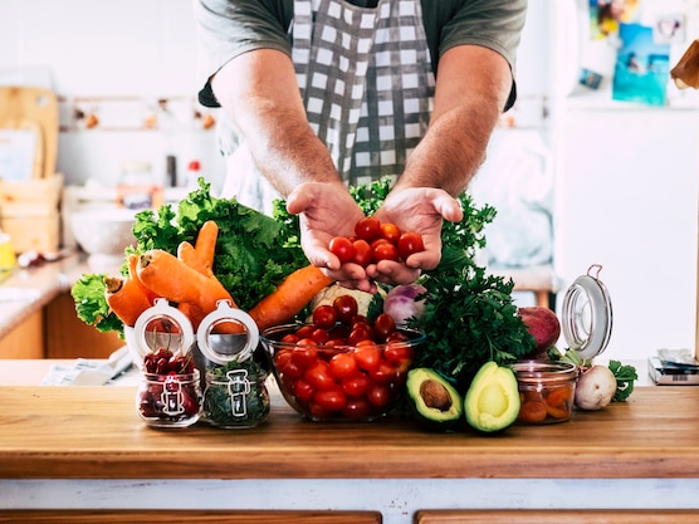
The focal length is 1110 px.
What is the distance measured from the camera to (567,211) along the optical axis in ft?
12.2

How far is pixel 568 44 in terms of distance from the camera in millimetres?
3718

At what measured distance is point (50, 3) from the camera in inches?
166

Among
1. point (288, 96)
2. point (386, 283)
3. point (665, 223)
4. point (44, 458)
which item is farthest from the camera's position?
point (665, 223)

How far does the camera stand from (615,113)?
367 cm

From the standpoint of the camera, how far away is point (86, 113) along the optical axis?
4.28 metres

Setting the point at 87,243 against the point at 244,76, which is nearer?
the point at 244,76

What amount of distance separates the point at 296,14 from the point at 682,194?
1.84 metres

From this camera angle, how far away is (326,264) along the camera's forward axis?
4.85 feet

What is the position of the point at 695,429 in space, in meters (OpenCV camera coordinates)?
(0.43, 0.21, 1.37)

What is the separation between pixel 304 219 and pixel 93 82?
2.89 m

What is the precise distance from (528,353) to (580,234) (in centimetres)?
235

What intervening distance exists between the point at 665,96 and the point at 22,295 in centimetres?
214

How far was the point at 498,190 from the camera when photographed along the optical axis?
4036 mm

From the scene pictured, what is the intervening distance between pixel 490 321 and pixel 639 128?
2.46 meters

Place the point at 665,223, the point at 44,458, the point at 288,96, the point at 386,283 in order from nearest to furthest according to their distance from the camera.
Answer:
1. the point at 44,458
2. the point at 386,283
3. the point at 288,96
4. the point at 665,223

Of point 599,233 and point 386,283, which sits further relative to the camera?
point 599,233

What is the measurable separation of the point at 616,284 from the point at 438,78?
1703mm

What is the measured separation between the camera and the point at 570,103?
369 cm

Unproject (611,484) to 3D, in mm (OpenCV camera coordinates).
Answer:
(310, 263, 1312)

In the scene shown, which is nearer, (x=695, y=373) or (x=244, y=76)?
(x=695, y=373)

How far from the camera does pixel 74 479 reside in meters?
1.31

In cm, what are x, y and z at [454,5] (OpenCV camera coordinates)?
(22, -54, 235)
